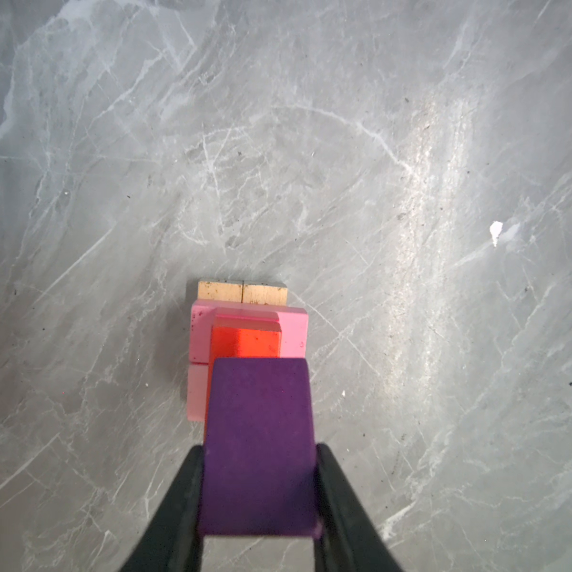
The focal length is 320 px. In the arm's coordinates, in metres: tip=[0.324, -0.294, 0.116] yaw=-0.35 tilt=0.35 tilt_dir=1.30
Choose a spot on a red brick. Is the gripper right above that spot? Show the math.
Red brick: pixel (246, 342)
Spot straight below the gripper: (256, 466)
Offset right in the picture ≈ -0.005 m
Offset up in the picture ≈ 0.023 m
Picture right, in the arm's axes = (cos(yaw), sin(yaw)) = (cos(-0.35), sin(-0.35)) = (0.939, -0.343)
Picture up, in the arm's axes = (-sin(yaw), cos(yaw)) = (0.343, 0.939)
Move = offset right · picture right + offset up · picture up = -0.005 · (0.939, -0.343) + 0.023 · (0.343, 0.939) = (0.003, 0.023) m
Target = tip + move = (0.324, -0.294) + (0.003, 0.023) = (0.327, -0.271) m
Length of the move = √(0.003² + 0.023²) = 0.023 m
Lined up (within 0.02 m)? 0.023 ≥ 0.02, so no
